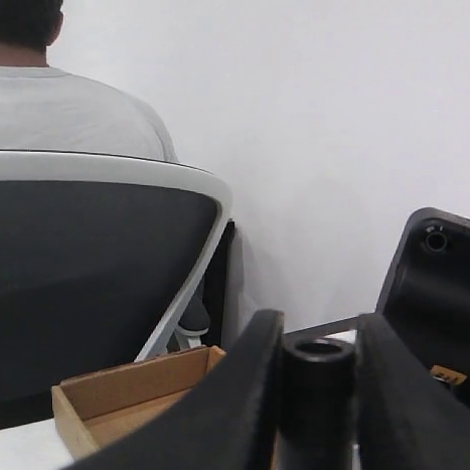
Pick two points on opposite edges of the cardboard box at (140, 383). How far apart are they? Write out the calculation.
True size ≈ 15.5 cm
Edge pixels: (57, 428), (208, 348)
Size in pixels = sqrt((208 - 57)^2 + (428 - 348)^2) = 171 px
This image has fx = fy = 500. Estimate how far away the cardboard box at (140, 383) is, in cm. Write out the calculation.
Depth = focal length * true size / size in pixels = 500 * 15.5 / 171 = 45.3 cm
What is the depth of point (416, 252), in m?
0.23
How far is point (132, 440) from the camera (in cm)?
6.7
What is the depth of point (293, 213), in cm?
121.0
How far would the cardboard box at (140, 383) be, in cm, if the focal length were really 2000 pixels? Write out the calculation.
Depth = focal length * true size / size in pixels = 2000 * 15.5 / 171 = 181.3 cm
